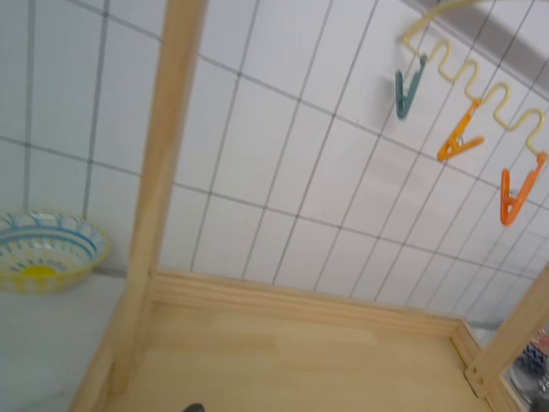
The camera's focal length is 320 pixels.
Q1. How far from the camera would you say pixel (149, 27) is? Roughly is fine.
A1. 376mm

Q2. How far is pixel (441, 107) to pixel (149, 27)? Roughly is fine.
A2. 371mm

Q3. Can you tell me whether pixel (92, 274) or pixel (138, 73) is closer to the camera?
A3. pixel (138, 73)

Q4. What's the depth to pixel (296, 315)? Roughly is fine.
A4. 493mm

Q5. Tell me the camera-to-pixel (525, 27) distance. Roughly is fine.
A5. 416mm

